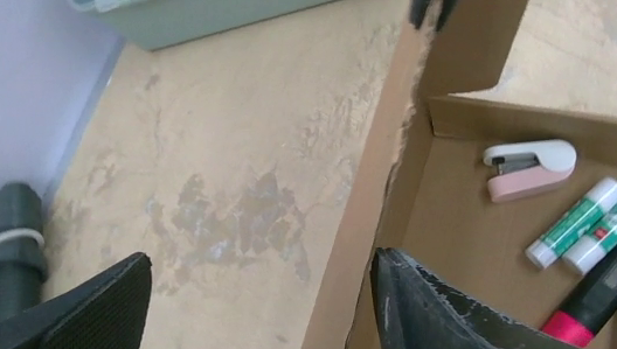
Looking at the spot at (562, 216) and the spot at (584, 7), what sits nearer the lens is the spot at (562, 216).
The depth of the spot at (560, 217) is 39.1 centimeters.
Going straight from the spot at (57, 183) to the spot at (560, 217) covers 53.2 centimeters.
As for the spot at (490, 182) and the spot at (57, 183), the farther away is the spot at (57, 183).
